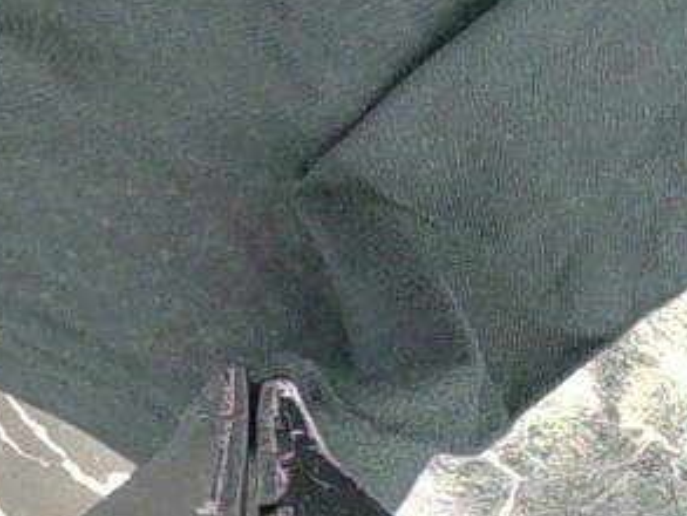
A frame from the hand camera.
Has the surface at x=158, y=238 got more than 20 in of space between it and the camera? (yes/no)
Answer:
No
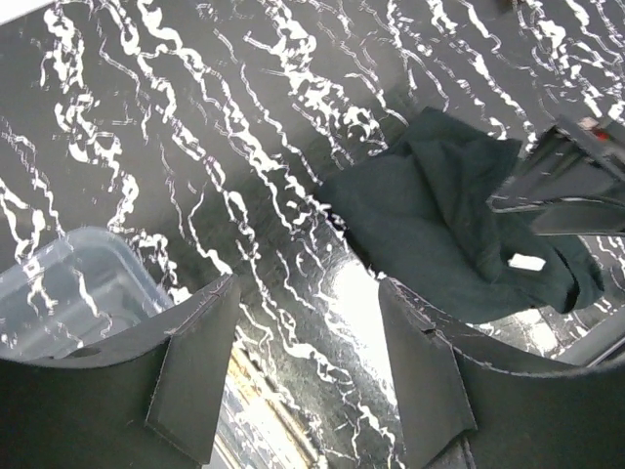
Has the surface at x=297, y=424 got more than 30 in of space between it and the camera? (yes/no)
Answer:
No
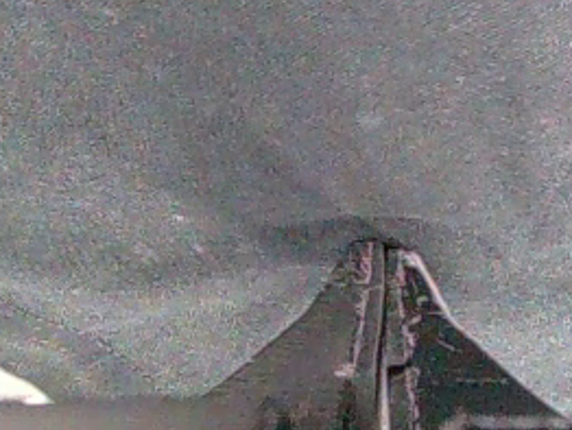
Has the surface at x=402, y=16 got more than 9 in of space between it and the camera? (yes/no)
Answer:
No
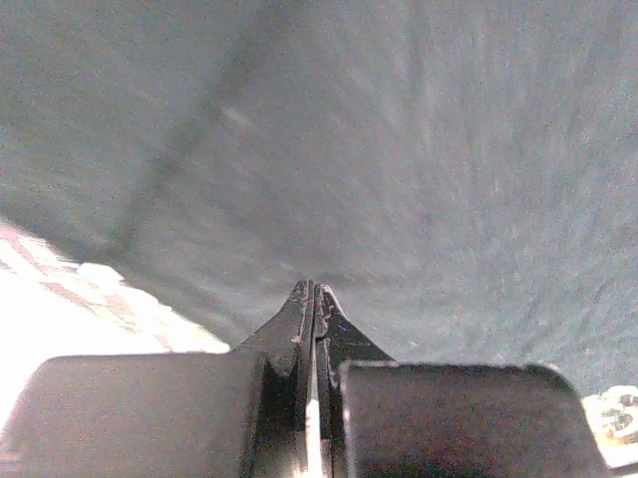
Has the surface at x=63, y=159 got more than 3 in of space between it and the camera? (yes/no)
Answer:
Yes
